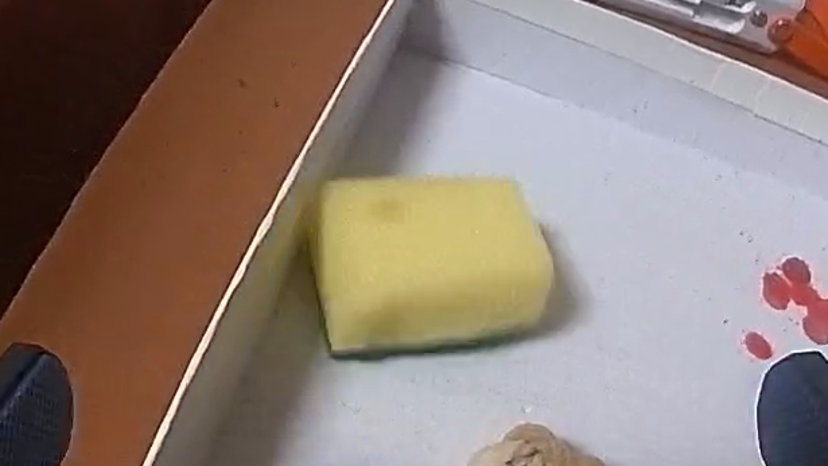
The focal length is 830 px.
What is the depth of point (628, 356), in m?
0.24
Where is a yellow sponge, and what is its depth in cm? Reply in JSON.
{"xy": [412, 260], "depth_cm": 20.8}
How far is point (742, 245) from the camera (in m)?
0.28
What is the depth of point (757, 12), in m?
0.37
